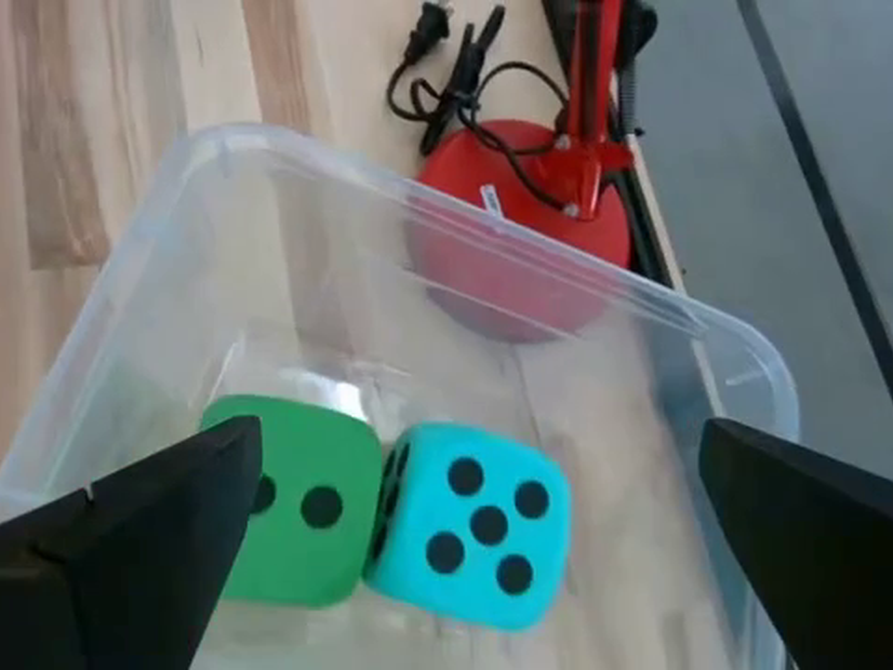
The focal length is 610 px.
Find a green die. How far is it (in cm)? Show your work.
Pixel: (300, 561)
Edge pixels: (277, 601), (295, 403)
Apparent span = √((295 − 277)² + (601 − 403)²) = 199 px
Physical span ≈ 7.8 cm
Depth = focal length × physical span / apparent span = 610 × 7.8 / 199 = 23.9 cm
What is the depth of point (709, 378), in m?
0.257
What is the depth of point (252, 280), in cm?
34.5
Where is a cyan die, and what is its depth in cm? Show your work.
Pixel: (473, 514)
Edge pixels: (453, 616), (492, 434)
Apparent span = √((492 − 453)² + (616 − 434)²) = 186 px
Physical span ≈ 7.7 cm
Depth = focal length × physical span / apparent span = 610 × 7.7 / 186 = 25.3 cm
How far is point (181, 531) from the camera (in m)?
0.079
